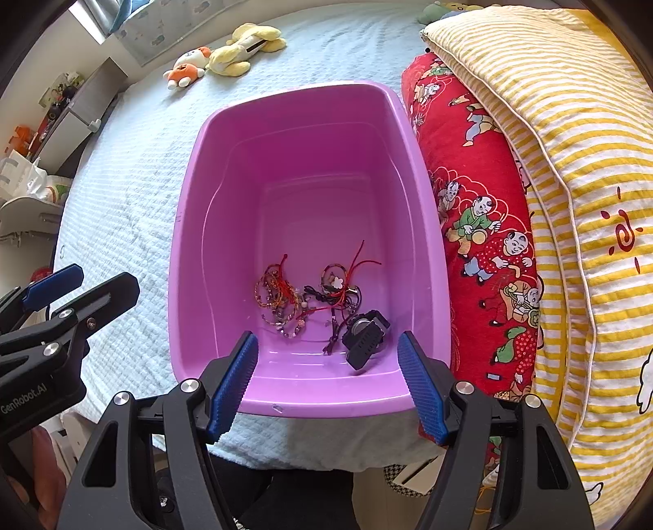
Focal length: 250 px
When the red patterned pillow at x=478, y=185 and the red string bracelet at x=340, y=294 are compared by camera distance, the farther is the red string bracelet.
